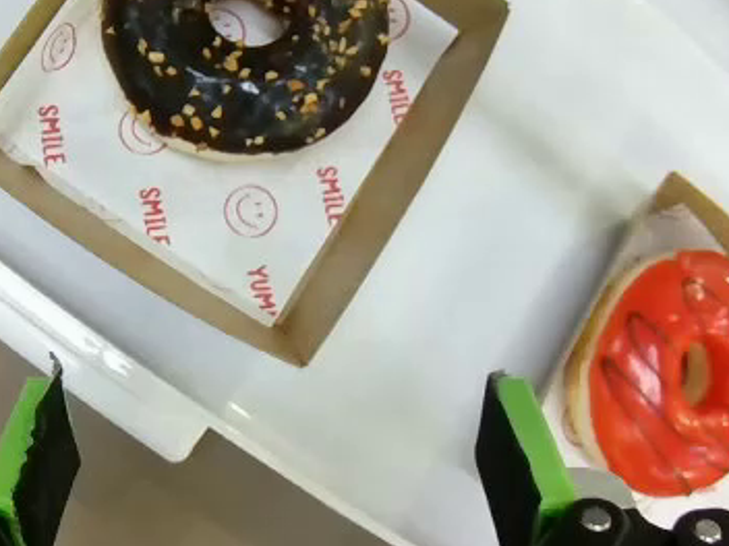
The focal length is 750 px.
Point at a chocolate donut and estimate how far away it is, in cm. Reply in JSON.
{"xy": [214, 96], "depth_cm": 22.0}
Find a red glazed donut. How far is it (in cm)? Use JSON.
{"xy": [669, 375], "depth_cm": 22.5}
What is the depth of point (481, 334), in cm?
25.5
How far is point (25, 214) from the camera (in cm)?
23.5
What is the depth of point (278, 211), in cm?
25.1
